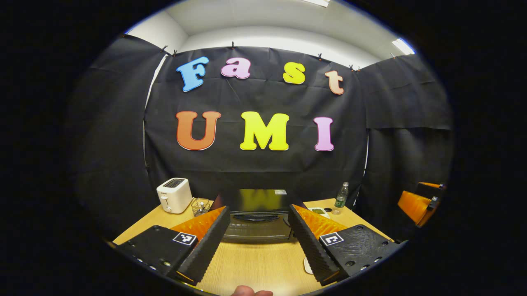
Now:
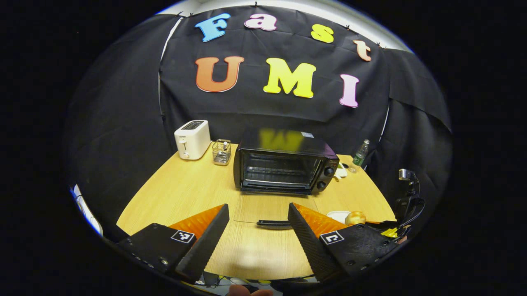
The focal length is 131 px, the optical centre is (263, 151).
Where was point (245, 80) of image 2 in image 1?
[222, 138]
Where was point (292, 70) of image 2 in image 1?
[266, 124]
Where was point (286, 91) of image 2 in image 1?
[262, 146]
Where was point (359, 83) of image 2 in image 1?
[333, 123]
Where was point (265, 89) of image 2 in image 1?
[241, 146]
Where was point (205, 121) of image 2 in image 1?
[185, 180]
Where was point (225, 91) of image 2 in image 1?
[204, 149]
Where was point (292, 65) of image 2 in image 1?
[266, 117]
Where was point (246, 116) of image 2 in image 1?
[225, 173]
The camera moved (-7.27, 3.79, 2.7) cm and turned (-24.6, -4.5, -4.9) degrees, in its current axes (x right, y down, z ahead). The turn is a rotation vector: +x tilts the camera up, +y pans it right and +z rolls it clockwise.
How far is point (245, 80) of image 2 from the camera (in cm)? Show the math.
Match in image 1: (222, 138)
Lens distortion: too large to triangulate
Estimated depth ~ 69.5 cm
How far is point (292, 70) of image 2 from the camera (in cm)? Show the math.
Match in image 1: (266, 124)
Lens distortion: too large to triangulate
Estimated depth ~ 67.8 cm
